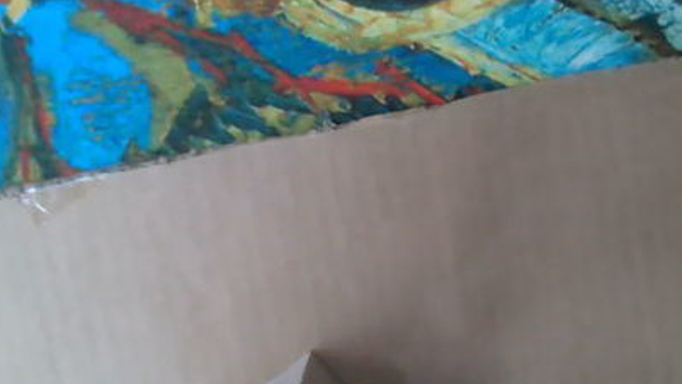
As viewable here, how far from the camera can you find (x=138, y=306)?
0.29m

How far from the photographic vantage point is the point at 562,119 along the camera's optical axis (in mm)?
275

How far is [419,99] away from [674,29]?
0.313 feet

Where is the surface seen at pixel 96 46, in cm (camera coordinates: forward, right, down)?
(28.5, -8.7, -5.2)

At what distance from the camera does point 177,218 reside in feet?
0.94

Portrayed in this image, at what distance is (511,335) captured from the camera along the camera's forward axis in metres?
0.28

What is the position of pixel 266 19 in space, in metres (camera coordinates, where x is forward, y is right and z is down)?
(0.280, -0.027, -0.062)

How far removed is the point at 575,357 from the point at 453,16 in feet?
0.44

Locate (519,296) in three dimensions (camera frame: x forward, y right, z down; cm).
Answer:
(28.1, 6.6, 3.9)

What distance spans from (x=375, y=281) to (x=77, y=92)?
12.8 centimetres

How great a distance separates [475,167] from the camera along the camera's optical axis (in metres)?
0.28

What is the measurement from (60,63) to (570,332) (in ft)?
0.69

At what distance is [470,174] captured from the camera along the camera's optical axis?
27.8 cm

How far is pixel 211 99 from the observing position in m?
0.28

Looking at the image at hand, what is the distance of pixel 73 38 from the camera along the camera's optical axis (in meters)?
0.28

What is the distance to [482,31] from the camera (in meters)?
0.28

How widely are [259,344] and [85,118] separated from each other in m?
0.10

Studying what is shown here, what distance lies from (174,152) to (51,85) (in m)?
0.05
